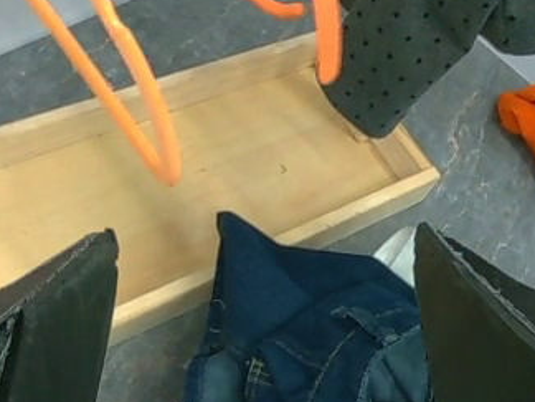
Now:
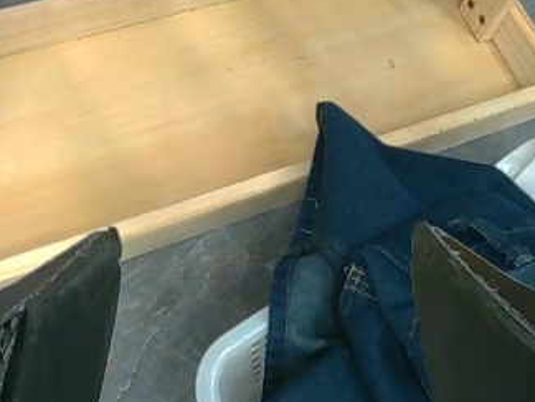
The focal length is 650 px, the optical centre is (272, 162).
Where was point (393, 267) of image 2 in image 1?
[288, 356]
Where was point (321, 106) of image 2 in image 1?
[220, 216]
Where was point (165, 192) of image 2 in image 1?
hidden
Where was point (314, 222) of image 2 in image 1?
[221, 321]
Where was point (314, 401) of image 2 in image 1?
out of view
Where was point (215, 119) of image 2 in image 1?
[127, 234]
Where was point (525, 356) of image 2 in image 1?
on the gripper
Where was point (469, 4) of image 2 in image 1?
hidden
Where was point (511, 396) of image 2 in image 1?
on the gripper
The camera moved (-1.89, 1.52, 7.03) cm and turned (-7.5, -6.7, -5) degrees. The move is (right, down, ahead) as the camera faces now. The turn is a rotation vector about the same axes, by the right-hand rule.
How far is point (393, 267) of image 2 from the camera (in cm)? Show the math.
Same point in image 1: (288, 356)
Lens distortion: small
With the camera's turn undone = (288, 356) rotated by (7.5, 6.7, 5) degrees = (350, 271)
Disparity in x = 350 - 393 = -43 px
Pixels from centre = 350 - 272 = 78 px
Depth = (focal length · move right - pixels from centre · move ahead) / disparity = (650 · (-1.89) - 78 · 7.03) / (-43) = (-1228.5 - 548.34) / (-43) = -1776.84 / (-43) = 41.3 cm
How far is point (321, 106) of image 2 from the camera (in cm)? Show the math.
Same point in image 1: (220, 216)
Lens distortion: small
With the camera's turn undone = (220, 216) rotated by (7.5, 6.7, 5) degrees = (295, 129)
Disparity in x = 295 - 321 = -26 px
Pixels from centre = 295 - 272 = 23 px
Depth = (focal length · move right - pixels from centre · move ahead) / disparity = (650 · (-1.89) - 23 · 7.03) / (-26) = (-1228.5 - 161.69) / (-26) = -1390.19 / (-26) = 53.5 cm
